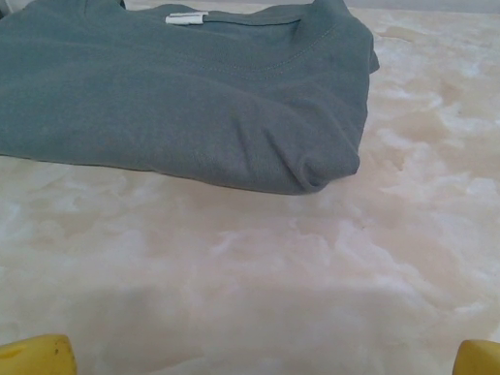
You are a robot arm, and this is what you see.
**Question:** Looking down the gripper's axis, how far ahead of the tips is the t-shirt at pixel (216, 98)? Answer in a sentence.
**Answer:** In the gripper's forward direction, the gap from the tips to the t-shirt at pixel (216, 98) measures 13.5 centimeters.

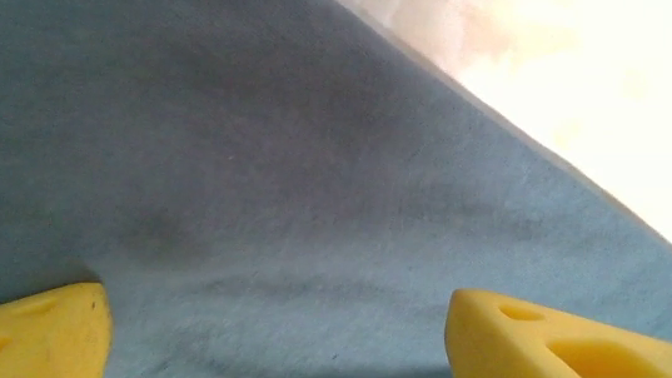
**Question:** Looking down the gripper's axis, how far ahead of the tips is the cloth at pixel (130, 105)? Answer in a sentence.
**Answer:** In the gripper's forward direction, the gap from the tips to the cloth at pixel (130, 105) measures 1.9 centimeters.

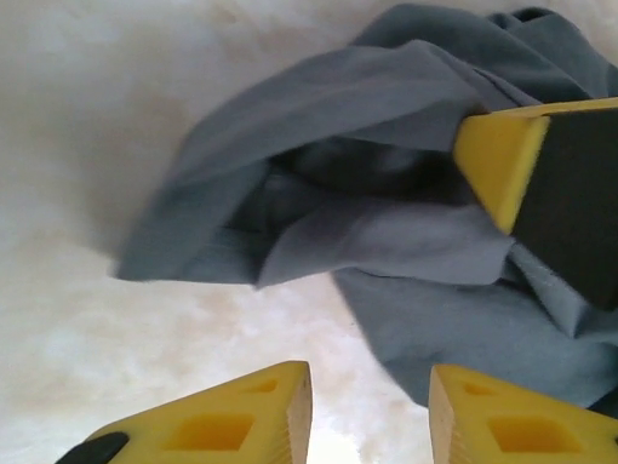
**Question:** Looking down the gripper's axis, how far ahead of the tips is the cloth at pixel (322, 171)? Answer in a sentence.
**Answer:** In the gripper's forward direction, the gap from the tips to the cloth at pixel (322, 171) measures 10.8 centimeters.

